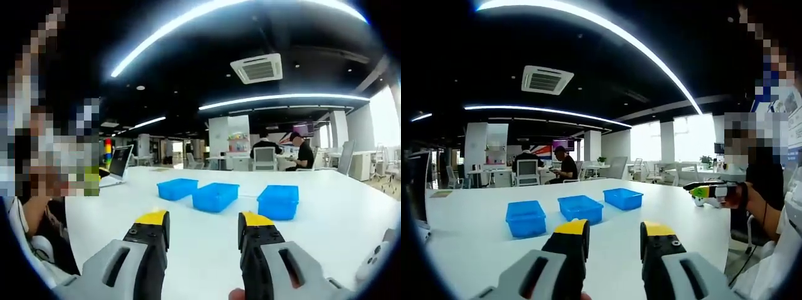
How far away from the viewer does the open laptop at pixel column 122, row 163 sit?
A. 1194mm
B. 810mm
B
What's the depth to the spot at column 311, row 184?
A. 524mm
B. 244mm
A
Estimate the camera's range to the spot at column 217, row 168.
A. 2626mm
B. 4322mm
B
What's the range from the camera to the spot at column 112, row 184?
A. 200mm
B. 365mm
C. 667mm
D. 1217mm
C
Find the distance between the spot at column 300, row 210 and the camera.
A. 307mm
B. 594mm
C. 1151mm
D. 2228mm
A
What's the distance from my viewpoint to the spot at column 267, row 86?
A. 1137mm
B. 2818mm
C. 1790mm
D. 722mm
B
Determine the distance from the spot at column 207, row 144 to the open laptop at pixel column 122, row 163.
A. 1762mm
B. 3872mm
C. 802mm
B
